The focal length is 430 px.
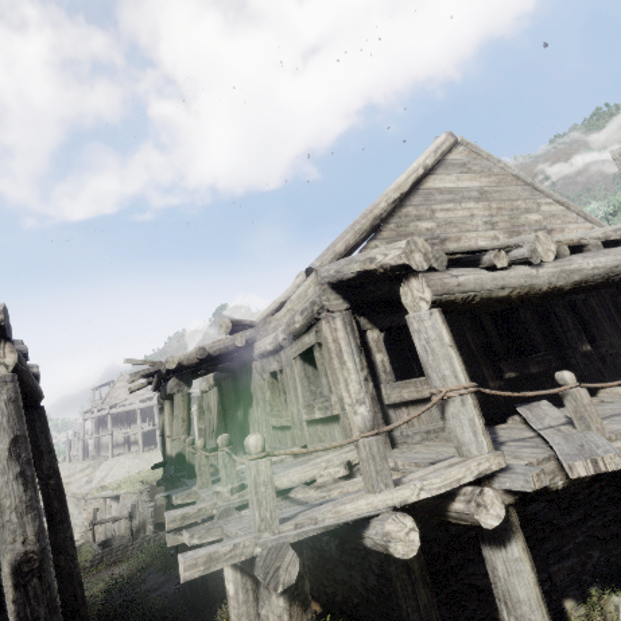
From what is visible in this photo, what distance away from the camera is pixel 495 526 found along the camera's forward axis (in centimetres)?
415

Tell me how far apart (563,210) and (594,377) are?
4.35m

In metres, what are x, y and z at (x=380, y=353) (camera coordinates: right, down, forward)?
(1.14, 0.70, 7.42)

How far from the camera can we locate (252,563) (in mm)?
3629

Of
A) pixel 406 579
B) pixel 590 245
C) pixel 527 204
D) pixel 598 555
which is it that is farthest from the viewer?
pixel 527 204

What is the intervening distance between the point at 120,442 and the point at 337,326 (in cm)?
4750

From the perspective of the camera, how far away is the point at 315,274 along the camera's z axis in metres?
7.69

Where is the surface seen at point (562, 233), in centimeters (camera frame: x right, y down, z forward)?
(577, -181, 1061)

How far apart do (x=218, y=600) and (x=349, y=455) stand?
556 centimetres

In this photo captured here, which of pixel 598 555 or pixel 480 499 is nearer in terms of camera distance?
pixel 480 499

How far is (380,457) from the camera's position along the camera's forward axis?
427 centimetres

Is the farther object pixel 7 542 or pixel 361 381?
pixel 361 381

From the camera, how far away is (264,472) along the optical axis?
3.90 meters

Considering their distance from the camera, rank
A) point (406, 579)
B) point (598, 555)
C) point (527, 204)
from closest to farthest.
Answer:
point (406, 579), point (598, 555), point (527, 204)

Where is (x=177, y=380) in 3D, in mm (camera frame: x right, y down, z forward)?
(-3362, 1750, 10613)

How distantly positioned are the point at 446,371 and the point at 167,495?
511 cm

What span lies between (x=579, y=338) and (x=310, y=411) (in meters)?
5.21

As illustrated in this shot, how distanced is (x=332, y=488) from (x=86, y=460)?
49428mm

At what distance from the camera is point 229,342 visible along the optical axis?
11.2 metres

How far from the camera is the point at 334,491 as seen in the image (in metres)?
5.55

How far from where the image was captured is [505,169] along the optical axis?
10480 millimetres

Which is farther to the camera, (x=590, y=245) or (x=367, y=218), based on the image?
(x=367, y=218)

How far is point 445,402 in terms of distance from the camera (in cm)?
503
